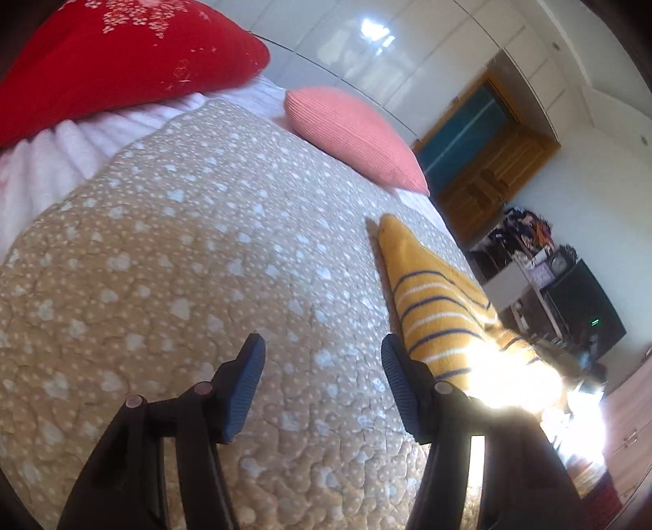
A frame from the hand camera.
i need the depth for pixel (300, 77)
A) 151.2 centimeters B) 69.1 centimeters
A

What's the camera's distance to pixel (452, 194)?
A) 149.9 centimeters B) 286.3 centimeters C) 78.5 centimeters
B

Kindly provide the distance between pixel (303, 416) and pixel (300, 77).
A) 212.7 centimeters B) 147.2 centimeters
A

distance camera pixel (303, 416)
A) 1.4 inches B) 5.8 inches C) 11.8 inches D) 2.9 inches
B

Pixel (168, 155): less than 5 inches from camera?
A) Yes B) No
B

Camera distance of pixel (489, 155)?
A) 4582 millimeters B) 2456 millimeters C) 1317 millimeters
B

